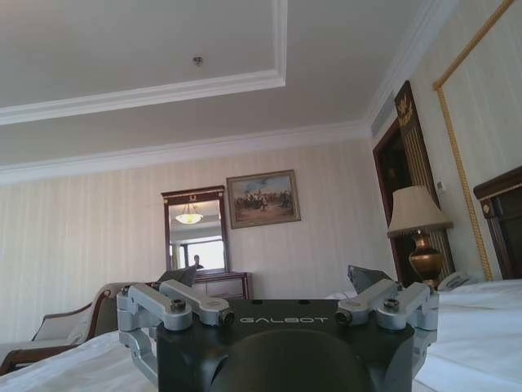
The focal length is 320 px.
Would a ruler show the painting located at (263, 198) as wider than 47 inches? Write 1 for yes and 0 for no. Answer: 0
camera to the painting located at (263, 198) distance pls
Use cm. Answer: approx. 366.6 centimetres
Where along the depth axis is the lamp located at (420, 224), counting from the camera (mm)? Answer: approx. 2083 millimetres
